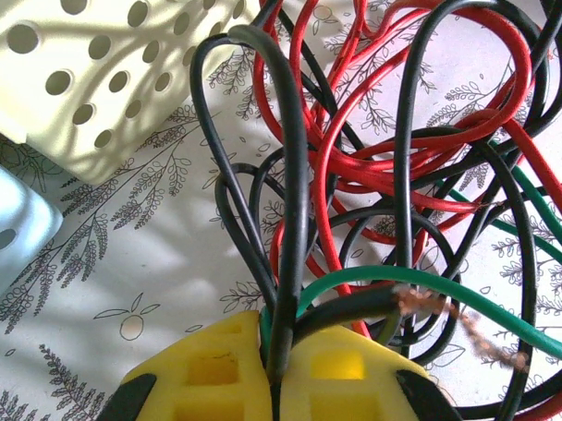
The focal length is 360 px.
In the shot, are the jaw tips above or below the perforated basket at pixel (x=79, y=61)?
Below.
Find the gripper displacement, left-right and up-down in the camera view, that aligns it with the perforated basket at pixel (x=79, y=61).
5 cm to the left and 6 cm up.
